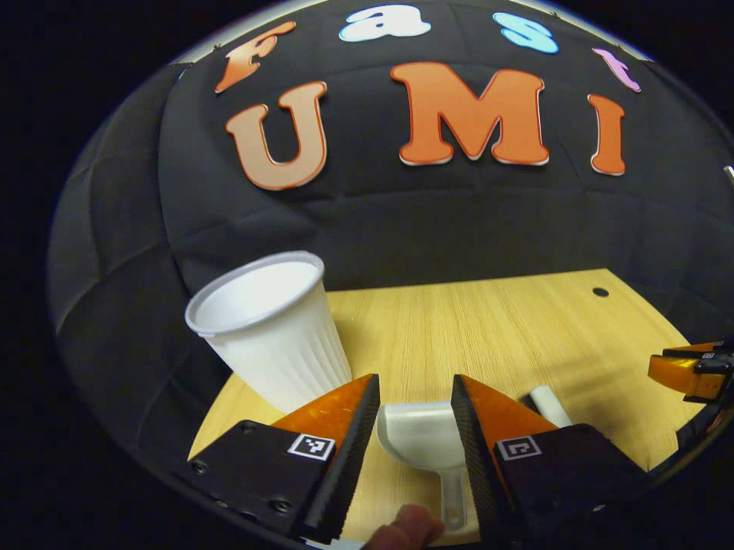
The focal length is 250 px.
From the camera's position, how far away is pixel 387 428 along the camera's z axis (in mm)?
223

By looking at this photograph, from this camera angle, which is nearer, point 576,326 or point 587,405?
point 587,405

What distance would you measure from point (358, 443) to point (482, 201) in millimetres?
432

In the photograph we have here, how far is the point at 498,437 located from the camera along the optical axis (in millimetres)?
59

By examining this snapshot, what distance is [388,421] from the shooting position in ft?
0.756

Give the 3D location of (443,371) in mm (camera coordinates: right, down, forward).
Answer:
(97, 146, 287)

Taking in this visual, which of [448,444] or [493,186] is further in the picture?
[493,186]

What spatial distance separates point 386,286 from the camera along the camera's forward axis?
50.4 cm

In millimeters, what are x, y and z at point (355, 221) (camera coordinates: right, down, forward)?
(-22, -110, 439)

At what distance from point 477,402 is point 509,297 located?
380 mm

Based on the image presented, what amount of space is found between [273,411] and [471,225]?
477mm

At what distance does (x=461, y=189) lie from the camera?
37.8cm

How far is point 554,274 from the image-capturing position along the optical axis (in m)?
0.432

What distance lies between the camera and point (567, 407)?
0.170m

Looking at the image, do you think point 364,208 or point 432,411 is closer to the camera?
point 432,411

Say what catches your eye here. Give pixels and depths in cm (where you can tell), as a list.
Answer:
- dustpan (423, 439): 20.1 cm
- nearby white cup (271, 337)

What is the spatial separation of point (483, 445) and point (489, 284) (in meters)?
0.447

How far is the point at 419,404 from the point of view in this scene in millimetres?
241
